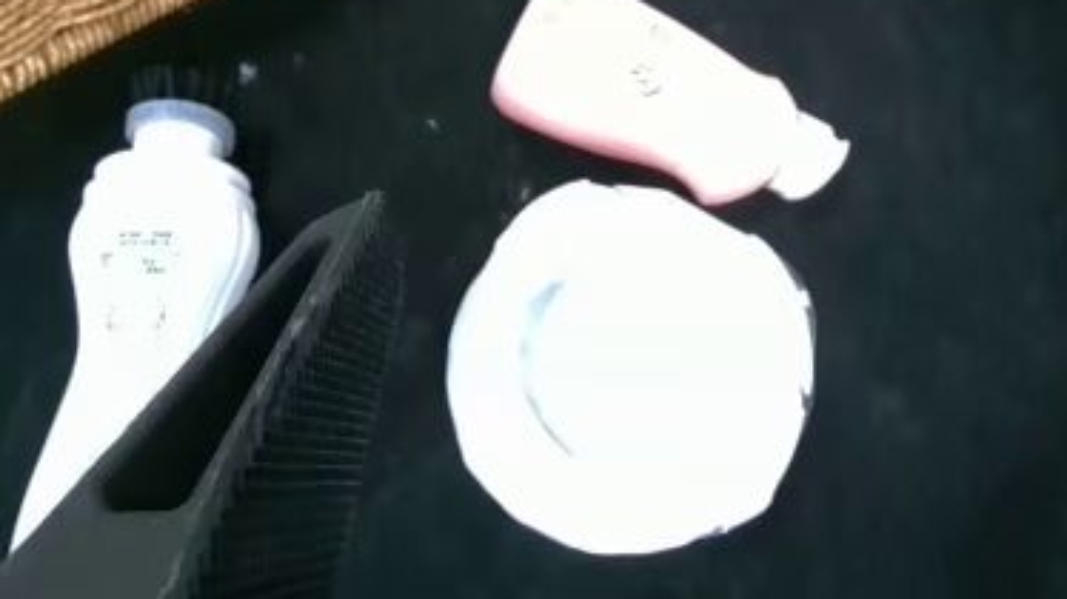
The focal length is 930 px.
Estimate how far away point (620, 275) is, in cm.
25.3
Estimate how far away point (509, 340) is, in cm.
23.7
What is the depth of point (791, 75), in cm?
34.0
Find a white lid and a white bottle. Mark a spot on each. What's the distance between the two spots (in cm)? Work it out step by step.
White lid: at (817, 149), depth: about 30.6 cm
White bottle: at (164, 226), depth: about 22.0 cm
Difference in the image plane: about 17.3 cm
Depth difference = 30.6 - 22.0 = 8.6 cm
Total distance = sqrt(difference in the image plane^2 + depth difference^2) = sqrt(17.3^2 + 8.6^2) = 19.3 cm
